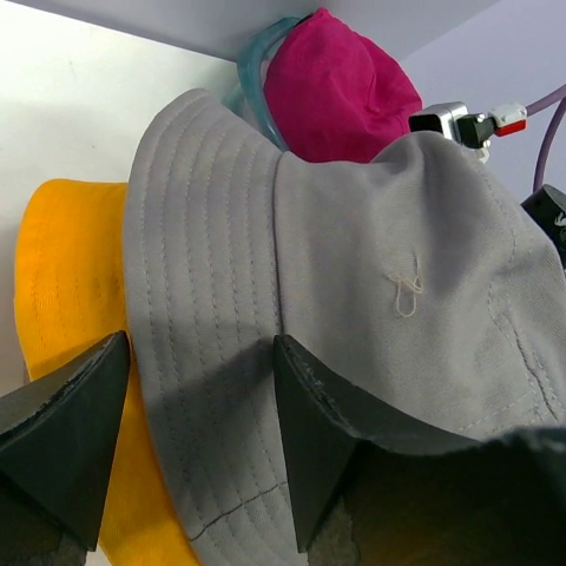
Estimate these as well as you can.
If the grey hat at column 400, row 264 started tipping sideways toward the yellow hat at column 70, row 303, which side of the grey hat at column 400, row 264, left or right as the camera sees it, would need a brace?
1: left
2: right
Answer:
1
To put a marker next to the yellow hat at column 70, row 303 on the side nearest the pink cap at column 340, row 97, should it go on the right or left of the yellow hat at column 70, row 303 in the photo?
1: left
2: right
Answer:
2
Which would a lidar pulse from the camera bounce back from later: the grey hat at column 400, row 264 or the pink cap at column 340, row 97?
1: the pink cap
2: the grey hat
Answer:
1
Which way, left or right, would I slide the gripper in a photo edit to move it away from the grey hat at column 400, row 264?
1: left
2: right
Answer:
1
Leaving out the nearer of the pink cap at column 340, row 97 and the yellow hat at column 70, row 303 to the camera, is the pink cap at column 340, row 97 the one left?
1: yes
2: no
Answer:
1
